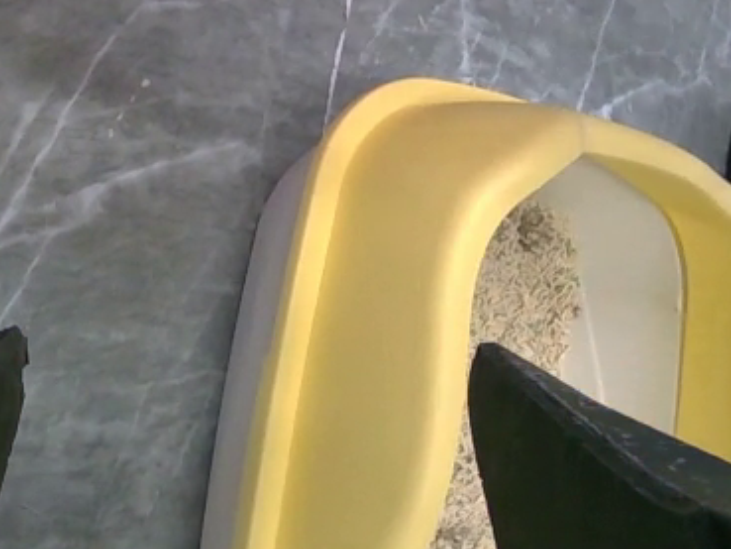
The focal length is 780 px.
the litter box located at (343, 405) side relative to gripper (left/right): Right.
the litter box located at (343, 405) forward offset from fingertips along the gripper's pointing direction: 2 inches.
